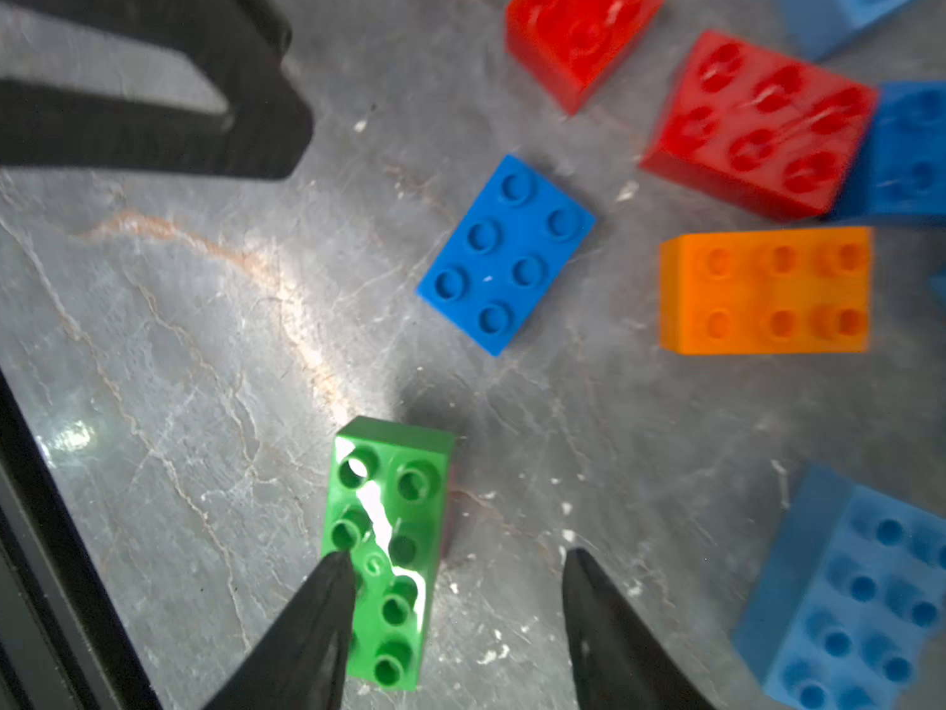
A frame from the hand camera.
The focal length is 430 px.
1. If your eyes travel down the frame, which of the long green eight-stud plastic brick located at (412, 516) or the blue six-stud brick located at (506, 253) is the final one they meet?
The long green eight-stud plastic brick
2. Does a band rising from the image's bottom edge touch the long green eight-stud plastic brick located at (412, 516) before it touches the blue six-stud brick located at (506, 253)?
Yes
